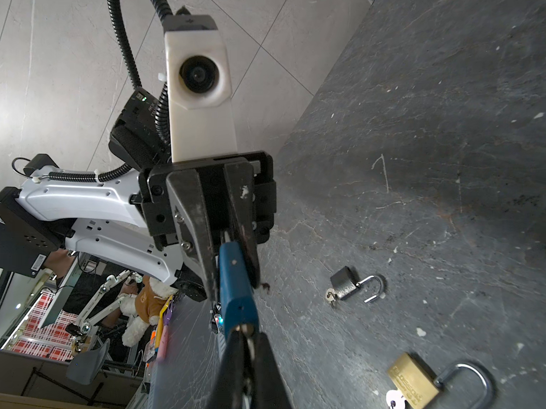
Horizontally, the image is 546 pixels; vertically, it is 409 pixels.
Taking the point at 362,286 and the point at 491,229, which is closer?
the point at 491,229

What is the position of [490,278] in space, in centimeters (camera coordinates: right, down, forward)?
(18.2, 5.9, 22.3)

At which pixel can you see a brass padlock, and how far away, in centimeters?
[413, 386], 22.0 centimeters

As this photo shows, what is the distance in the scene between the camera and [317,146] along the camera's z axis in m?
0.538

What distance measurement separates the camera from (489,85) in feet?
0.987

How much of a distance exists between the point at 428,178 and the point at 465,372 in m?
0.185

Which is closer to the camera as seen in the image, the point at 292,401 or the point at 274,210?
the point at 274,210

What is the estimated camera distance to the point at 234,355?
77 mm

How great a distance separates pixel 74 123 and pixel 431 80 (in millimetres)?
777

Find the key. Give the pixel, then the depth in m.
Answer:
[246, 327], 0.085 m

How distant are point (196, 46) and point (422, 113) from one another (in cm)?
34.1

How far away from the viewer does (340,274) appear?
0.324 metres

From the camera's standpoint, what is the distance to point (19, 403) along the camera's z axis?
60.29 inches

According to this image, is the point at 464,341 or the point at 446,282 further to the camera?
the point at 446,282

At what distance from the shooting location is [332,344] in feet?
0.998

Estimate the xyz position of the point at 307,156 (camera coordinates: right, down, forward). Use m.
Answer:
(0.073, -0.100, 0.552)

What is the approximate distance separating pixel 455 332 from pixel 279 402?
9.14 inches

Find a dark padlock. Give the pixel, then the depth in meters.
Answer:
(347, 285), 0.311 meters

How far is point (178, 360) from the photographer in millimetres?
606

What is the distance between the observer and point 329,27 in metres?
0.696
